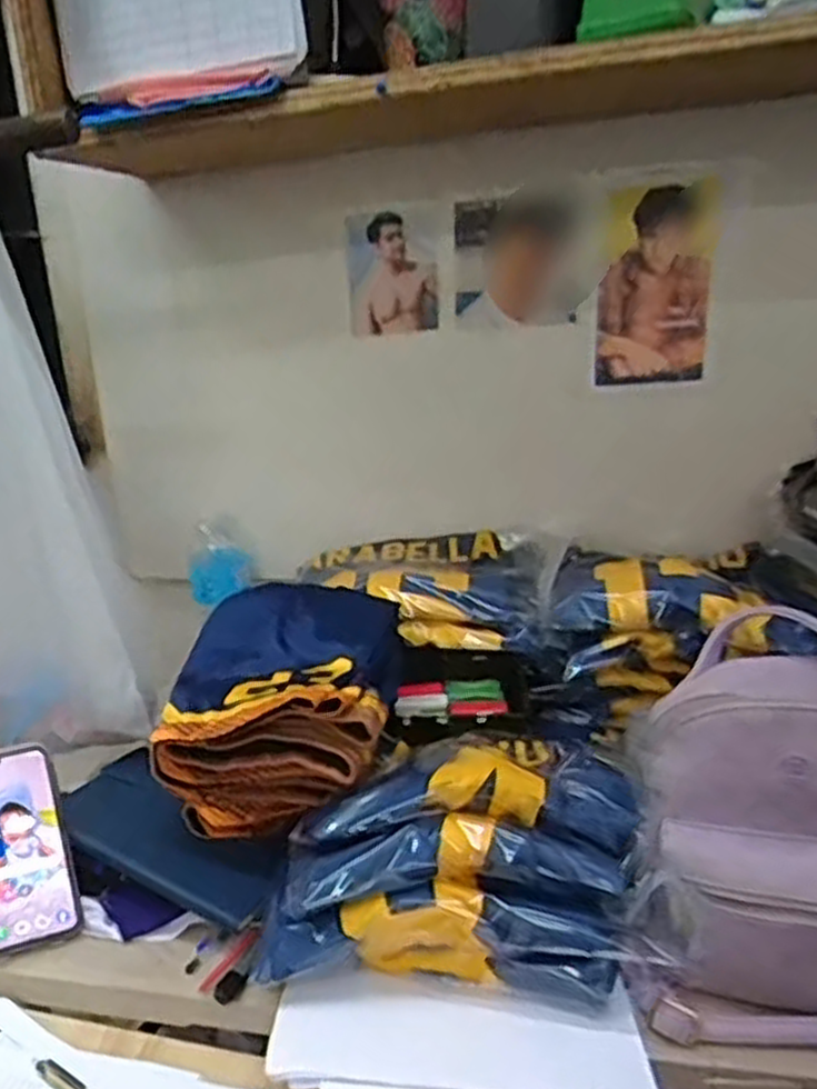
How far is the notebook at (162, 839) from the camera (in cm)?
77.4
